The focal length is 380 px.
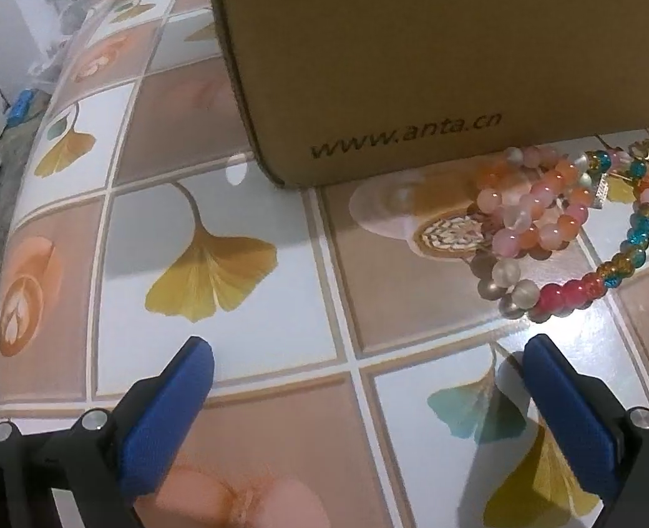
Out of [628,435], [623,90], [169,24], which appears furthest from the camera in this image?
[169,24]

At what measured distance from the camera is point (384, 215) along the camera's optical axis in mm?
137

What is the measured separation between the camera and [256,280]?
130 millimetres

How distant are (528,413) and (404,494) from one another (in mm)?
44

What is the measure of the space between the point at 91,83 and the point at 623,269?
32.2 cm

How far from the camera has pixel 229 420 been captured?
108mm

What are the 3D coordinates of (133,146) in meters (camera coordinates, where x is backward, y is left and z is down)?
(-0.171, 0.098, -0.057)

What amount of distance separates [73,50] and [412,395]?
1.287 feet

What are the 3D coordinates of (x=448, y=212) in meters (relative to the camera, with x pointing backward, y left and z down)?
(-0.135, -0.045, -0.019)

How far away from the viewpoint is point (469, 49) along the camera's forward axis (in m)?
0.10

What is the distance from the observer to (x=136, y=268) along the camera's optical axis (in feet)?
0.45

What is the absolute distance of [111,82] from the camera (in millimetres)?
207

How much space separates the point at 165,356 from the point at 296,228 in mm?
65

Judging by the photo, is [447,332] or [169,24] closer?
[447,332]

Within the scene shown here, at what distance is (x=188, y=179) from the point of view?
15.6 cm

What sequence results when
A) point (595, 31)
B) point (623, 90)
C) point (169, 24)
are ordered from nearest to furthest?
point (595, 31) < point (623, 90) < point (169, 24)

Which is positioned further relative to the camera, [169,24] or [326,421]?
[169,24]

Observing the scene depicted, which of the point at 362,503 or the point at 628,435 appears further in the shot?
the point at 362,503

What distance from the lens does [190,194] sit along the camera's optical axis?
0.496 feet

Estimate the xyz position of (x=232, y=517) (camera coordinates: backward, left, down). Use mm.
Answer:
(-93, 29, 75)

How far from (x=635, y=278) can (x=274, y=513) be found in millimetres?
151

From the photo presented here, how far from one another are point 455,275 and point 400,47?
0.245 feet

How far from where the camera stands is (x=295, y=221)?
140 mm
